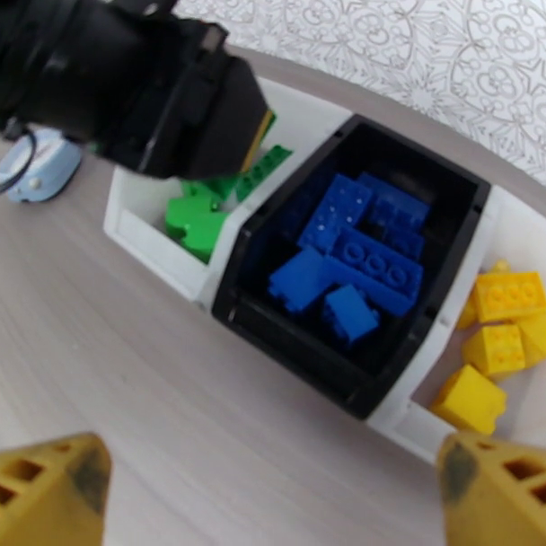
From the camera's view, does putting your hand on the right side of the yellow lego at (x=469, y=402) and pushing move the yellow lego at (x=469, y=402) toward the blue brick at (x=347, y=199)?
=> Yes.
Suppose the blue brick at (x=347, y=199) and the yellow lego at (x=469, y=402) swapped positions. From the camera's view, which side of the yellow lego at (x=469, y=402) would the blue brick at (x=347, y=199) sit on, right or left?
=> Right.
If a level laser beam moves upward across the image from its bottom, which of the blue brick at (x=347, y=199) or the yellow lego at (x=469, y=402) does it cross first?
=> The yellow lego.
